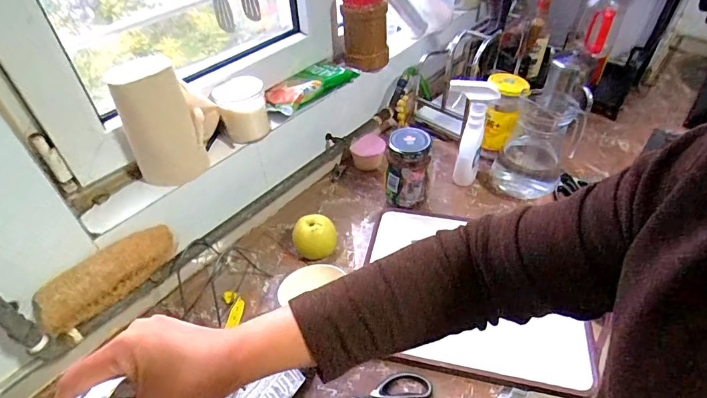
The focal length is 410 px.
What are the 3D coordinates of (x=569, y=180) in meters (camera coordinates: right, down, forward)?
(0.452, -0.038, 0.861)

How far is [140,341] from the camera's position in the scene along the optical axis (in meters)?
0.277

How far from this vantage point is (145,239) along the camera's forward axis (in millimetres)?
603

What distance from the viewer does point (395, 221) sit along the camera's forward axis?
792 mm

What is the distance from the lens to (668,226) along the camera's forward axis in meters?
0.206

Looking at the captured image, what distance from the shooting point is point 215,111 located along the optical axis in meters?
0.696

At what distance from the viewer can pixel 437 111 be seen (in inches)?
38.70

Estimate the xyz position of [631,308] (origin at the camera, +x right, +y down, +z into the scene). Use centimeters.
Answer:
(14.8, 5.8, 21.8)

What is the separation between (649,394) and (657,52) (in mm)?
1201

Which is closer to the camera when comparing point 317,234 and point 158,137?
point 158,137

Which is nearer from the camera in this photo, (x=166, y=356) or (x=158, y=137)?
(x=166, y=356)

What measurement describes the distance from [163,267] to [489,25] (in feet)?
2.550

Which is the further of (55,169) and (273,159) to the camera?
(273,159)

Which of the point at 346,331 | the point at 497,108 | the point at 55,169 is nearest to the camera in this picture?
the point at 346,331

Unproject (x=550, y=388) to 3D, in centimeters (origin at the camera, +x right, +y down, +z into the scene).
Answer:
(27.1, 26.0, 56.4)

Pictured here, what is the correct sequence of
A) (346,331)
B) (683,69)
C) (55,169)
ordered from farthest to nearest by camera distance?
(683,69)
(55,169)
(346,331)

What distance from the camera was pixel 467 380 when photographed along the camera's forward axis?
0.590m

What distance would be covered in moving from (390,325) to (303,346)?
0.219ft

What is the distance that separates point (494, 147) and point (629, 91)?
0.450m

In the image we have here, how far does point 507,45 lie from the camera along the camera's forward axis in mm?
1051

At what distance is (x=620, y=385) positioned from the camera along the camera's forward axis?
0.221 metres

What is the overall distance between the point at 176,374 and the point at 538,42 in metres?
1.052

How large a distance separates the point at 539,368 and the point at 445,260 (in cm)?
36.1
